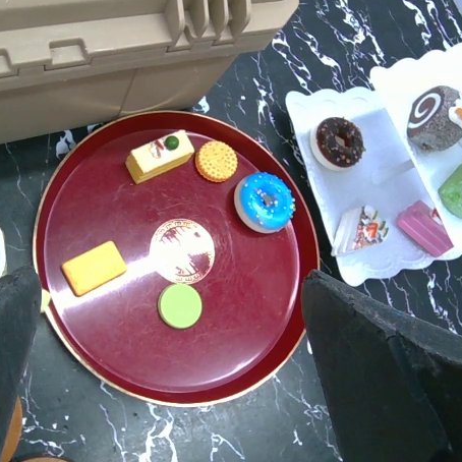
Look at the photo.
**Forward gap along the gripper's axis between gripper tips and the blue doughnut at pixel (x=266, y=199)?**
around 24.4cm

**Which of the green disc at pixel (x=179, y=304) and the chocolate doughnut at pixel (x=338, y=138) is closer to the fingertips of the robot arm?**
the green disc

**Left or right: where is the blue doughnut at pixel (x=266, y=199) relative to the jaws?**
right

